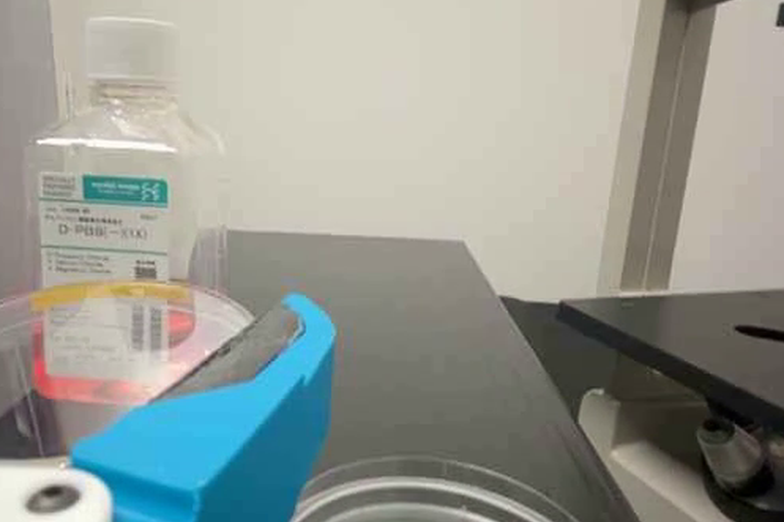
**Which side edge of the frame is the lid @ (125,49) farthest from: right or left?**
right

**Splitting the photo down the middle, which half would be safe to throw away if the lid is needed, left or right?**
right

